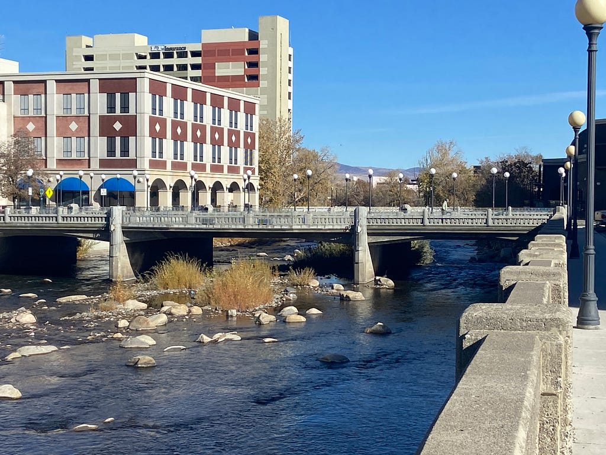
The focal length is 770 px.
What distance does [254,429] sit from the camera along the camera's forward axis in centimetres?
1678

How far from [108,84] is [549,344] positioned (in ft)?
211

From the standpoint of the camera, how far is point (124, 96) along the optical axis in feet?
217

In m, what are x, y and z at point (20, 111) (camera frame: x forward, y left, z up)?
(67.75, 24.74, 10.13)

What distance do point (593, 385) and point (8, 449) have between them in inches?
460

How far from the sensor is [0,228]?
50031mm

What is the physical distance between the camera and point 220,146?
254ft

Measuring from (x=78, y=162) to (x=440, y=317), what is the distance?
44002mm

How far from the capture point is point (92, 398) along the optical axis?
19281 millimetres

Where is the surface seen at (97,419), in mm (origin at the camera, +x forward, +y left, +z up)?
(17547, 4664, -4342)

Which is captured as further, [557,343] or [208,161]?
[208,161]

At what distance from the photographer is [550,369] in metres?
6.07

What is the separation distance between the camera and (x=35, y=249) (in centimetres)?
5569

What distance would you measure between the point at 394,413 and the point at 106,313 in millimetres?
18512

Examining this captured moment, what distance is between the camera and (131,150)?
218ft

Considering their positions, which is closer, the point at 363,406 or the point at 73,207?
the point at 363,406

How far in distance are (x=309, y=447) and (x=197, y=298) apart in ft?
68.6

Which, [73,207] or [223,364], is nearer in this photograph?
[223,364]

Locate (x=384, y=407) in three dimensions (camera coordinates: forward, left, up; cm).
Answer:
(1833, -193, -425)

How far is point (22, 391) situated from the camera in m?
19.9

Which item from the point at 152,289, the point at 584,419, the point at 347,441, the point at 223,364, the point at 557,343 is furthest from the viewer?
the point at 152,289

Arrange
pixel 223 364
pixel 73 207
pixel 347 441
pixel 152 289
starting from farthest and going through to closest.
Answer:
pixel 73 207
pixel 152 289
pixel 223 364
pixel 347 441

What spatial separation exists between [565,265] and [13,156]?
55.8 meters
